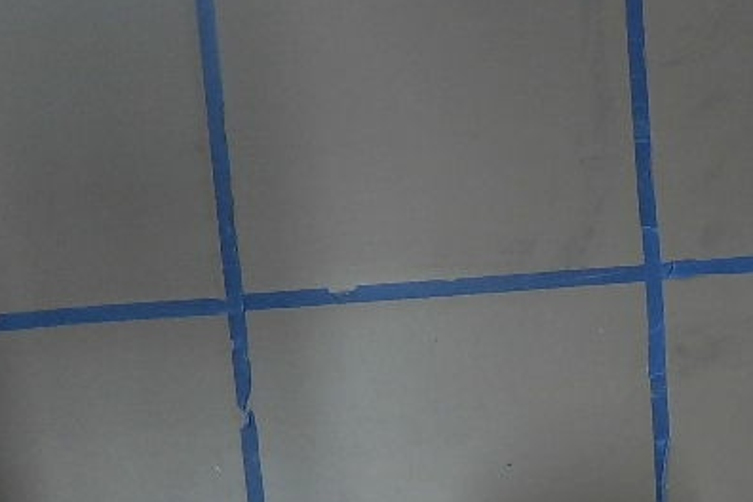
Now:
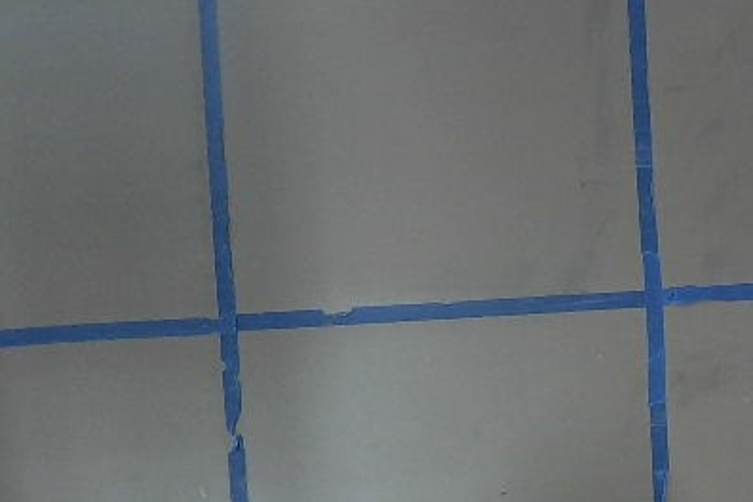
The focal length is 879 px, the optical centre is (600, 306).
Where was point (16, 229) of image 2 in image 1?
[23, 213]
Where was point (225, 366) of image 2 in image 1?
[234, 344]
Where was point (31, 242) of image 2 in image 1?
[39, 226]
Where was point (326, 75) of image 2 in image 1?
[323, 54]
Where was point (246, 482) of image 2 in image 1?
[258, 456]
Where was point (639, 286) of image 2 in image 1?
[639, 260]
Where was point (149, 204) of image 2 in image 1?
[153, 187]
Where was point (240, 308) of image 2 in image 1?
[247, 288]
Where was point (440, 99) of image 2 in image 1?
[437, 77]
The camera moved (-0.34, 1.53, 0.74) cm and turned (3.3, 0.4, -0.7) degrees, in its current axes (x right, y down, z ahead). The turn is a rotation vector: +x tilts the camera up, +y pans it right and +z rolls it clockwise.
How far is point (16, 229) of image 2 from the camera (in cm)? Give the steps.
Same point in image 1: (23, 213)
Lens distortion: small
With the camera's turn undone = (23, 213) rotated by (-3.3, -0.4, 0.7) degrees = (18, 257)
Parallax in y = 257 - 229 = 28 px
Pixels from centre = 257 - 306 = -49 px
Depth = (focal length × move down - pixels from centre × move ahead) / parallax = (879 × 1.53 - (-49) × 0.74) / 28 = (1344.87 - (-36.26)) / 28 = 1381.13 / 28 = 49.3 cm
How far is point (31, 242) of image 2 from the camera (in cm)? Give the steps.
Same point in image 1: (39, 226)
Lens distortion: small
With the camera's turn undone = (39, 226) rotated by (-3.3, -0.4, 0.7) degrees = (33, 270)
Parallax in y = 270 - 242 = 28 px
Pixels from centre = 270 - 306 = -36 px
Depth = (focal length × move down - pixels from centre × move ahead) / parallax = (879 × 1.53 - (-36) × 0.74) / 28 = (1344.87 - (-26.64)) / 28 = 1371.51 / 28 = 49.0 cm
